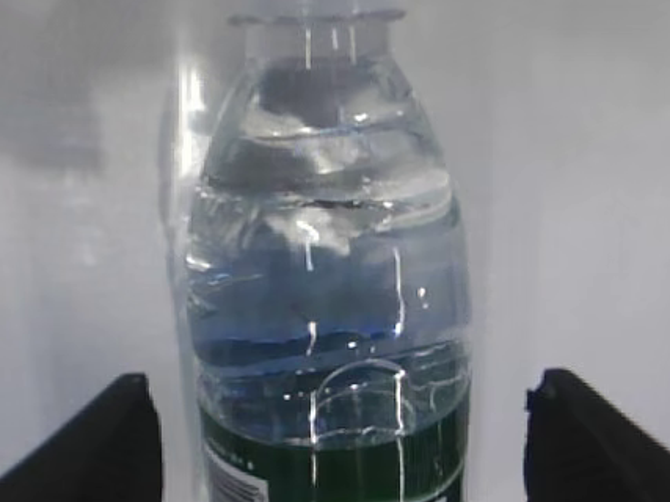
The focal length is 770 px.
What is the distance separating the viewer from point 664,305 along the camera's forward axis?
0.734 feet

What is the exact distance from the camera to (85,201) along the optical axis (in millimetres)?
177

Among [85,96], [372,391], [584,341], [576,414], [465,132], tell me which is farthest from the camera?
[584,341]

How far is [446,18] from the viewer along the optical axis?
0.587ft

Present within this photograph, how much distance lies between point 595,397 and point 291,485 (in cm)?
6.7

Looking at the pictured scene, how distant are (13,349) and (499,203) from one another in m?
0.12

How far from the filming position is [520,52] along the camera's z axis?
0.19 m

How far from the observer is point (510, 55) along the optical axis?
186 millimetres

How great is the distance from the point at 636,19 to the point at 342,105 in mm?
95

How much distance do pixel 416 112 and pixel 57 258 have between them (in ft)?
0.30

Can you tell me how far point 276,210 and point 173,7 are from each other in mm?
57

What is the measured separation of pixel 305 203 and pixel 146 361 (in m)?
0.08

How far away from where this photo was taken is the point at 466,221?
201mm

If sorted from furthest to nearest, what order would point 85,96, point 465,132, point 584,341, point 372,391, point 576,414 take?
point 584,341
point 465,132
point 85,96
point 372,391
point 576,414

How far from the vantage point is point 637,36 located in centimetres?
19.1

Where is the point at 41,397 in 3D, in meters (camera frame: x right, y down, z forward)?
(-0.072, 0.036, 0.192)

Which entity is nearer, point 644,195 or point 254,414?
point 254,414

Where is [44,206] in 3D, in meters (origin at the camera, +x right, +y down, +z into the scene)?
(-0.065, -0.010, 0.175)

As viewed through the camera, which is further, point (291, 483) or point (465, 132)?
point (465, 132)

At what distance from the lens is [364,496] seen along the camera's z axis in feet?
0.50

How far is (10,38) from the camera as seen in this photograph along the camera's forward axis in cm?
16.1

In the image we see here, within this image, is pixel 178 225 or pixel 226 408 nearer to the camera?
pixel 226 408

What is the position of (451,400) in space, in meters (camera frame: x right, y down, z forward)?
(0.024, 0.030, 0.156)
